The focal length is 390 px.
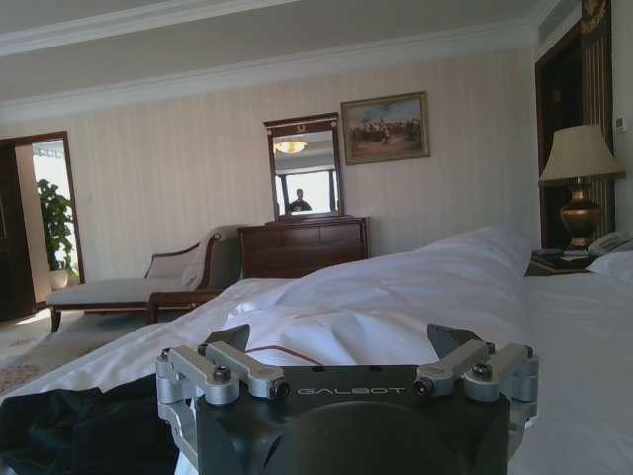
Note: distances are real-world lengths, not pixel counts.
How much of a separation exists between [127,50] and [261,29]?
118.9 cm

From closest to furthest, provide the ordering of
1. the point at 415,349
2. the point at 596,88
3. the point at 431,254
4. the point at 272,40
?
the point at 415,349 < the point at 431,254 < the point at 596,88 < the point at 272,40

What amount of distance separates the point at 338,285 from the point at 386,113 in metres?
3.181

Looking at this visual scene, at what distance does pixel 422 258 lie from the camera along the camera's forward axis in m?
1.017

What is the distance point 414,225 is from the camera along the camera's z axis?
3.698 meters

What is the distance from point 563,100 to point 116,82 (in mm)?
4225

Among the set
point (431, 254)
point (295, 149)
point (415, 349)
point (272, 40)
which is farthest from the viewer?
point (295, 149)

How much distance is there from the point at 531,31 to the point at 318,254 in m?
2.684

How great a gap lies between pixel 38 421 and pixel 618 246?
7.691ft

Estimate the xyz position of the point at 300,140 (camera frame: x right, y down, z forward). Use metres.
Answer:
(-0.173, -0.999, 3.785)

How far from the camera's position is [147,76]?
12.869 ft

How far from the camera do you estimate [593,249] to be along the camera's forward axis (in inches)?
78.46

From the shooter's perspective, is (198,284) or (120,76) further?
(120,76)

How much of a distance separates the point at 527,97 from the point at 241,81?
8.774ft

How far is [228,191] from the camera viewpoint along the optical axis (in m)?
4.010

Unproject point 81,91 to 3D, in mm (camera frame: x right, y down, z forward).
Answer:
(-2544, -1630, 4159)

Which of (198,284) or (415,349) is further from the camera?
(198,284)

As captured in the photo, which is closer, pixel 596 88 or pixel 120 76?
pixel 596 88

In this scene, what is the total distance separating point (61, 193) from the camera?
4.974 m

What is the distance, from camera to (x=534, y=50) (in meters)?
3.363

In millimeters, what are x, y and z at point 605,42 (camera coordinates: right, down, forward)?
(1693, -1183, 2278)

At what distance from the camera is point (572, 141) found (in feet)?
7.210

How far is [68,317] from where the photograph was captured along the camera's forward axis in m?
4.248
